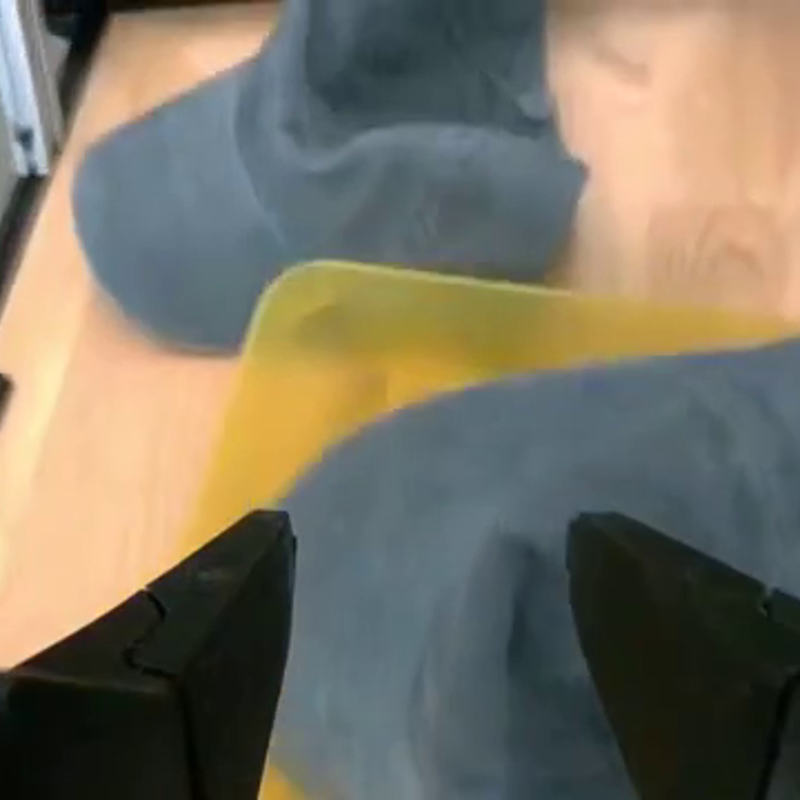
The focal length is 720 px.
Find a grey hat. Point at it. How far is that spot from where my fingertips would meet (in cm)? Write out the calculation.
Where the fingertips would meet: pixel (430, 525), depth ≈ 10.9 cm
Grey hat: pixel (365, 147), depth ≈ 26.9 cm
Forward = object depth − fingertip depth = 26.9 − 10.9 = 16.0 cm
Right of the fingertips ≈ -0.9 cm
Down from the fingertips ≈ -11.5 cm
Distance = √(forward² + right² + down²) = √(16.0² + (-0.9)² + (-11.5)²) = 19.7 cm
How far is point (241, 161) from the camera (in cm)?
28.8
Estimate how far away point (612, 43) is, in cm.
33.4
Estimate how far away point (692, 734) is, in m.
0.070
